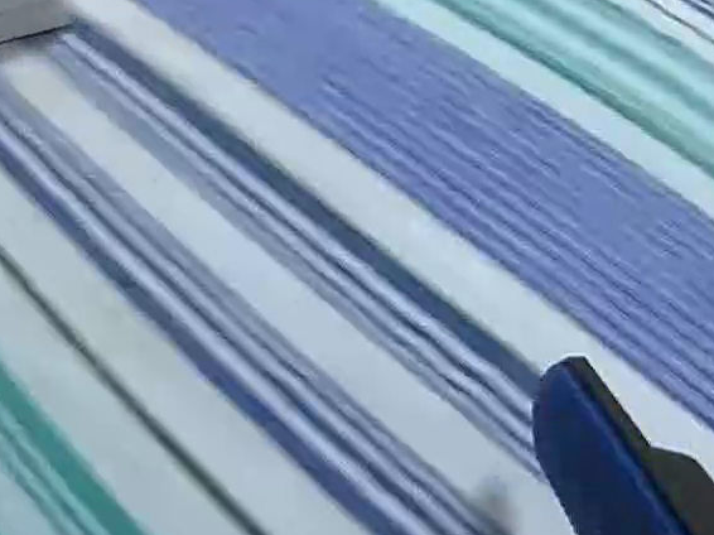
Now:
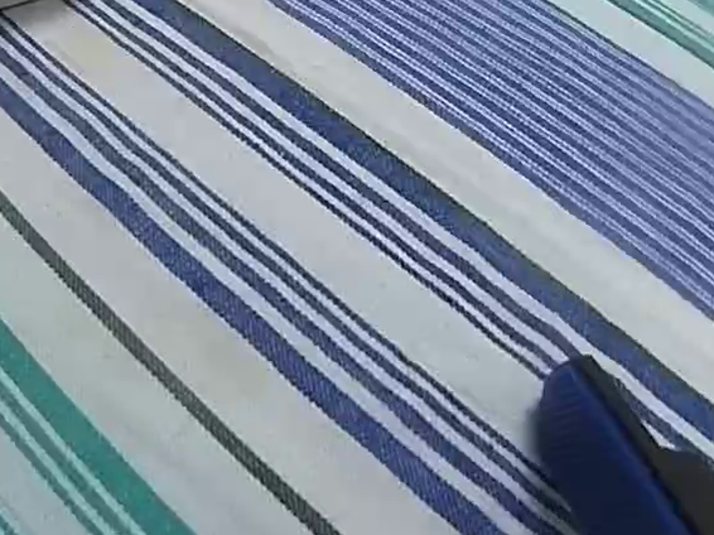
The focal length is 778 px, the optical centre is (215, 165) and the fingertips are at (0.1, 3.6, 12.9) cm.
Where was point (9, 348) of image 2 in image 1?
out of view
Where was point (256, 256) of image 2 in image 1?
[185, 275]
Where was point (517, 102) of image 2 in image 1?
[423, 143]
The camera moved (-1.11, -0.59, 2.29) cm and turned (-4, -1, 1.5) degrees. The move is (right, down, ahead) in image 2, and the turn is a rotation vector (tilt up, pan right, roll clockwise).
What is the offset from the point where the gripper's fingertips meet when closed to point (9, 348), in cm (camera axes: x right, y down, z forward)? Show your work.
Match in image 1: out of view, so can't triangulate
Depth by eye ≈ 12.0 cm
Right of the camera ≈ -3.3 cm
Down from the camera ≈ 3.0 cm
From the fingertips = (right, down, depth) - fingertips = (-3.3, 3.0, 12.0) - (0.1, 3.6, 12.9) = (-3.4, -0.6, -0.9) cm
Is that point where the fingertips would close? maybe
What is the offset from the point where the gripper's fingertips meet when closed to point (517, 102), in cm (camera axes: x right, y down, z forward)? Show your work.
Match in image 1: (423, 143)
Lens distortion: too large to triangulate
Depth by eye ≈ 15.2 cm
Right of the camera ≈ 6.3 cm
Down from the camera ≈ -1.3 cm
From the fingertips = (right, down, depth) - fingertips = (6.3, -1.3, 15.2) - (0.1, 3.6, 12.9) = (6.2, -4.9, 2.3) cm
Is that point where the fingertips would close? no
